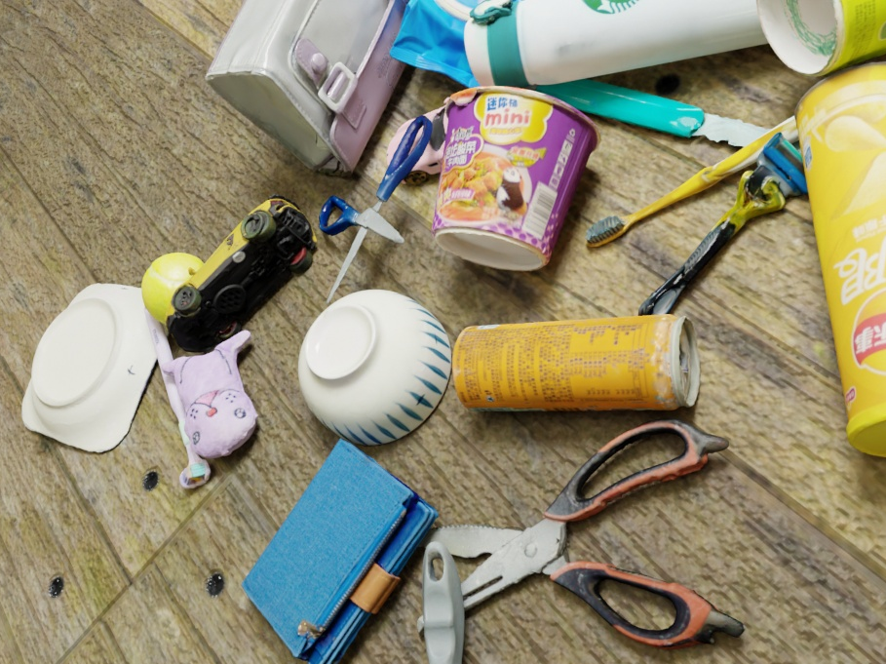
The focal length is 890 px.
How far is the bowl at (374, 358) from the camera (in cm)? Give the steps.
Opposite edges: (374, 289), (374, 445)
True span across the line of sight ~ 11.4 cm
Apparent span = 445 - 289 = 156 px
Depth = focal length * true span / apparent span = 890 * 11.4 / 156 = 65.0 cm
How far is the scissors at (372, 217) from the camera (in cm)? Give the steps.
Opposite edges: (429, 117), (327, 302)
True span across the line of sight ~ 16.5 cm
Apparent span = sqrt((429 - 327)**2 + (302 - 117)**2) = 211 px
Depth = focal length * true span / apparent span = 890 * 16.5 / 211 = 69.6 cm
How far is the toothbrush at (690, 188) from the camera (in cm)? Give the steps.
Opposite edges: (585, 242), (796, 126)
True span across the line of sight ~ 15.7 cm
Apparent span = sqrt((796 - 585)**2 + (242 - 126)**2) = 241 px
Depth = focal length * true span / apparent span = 890 * 15.7 / 241 = 58.0 cm
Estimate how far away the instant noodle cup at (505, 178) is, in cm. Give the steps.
Opposite edges: (515, 87), (515, 270)
True span across the line of sight ~ 12.8 cm
Apparent span = 270 - 87 = 183 px
Depth = focal length * true span / apparent span = 890 * 12.8 / 183 = 62.3 cm
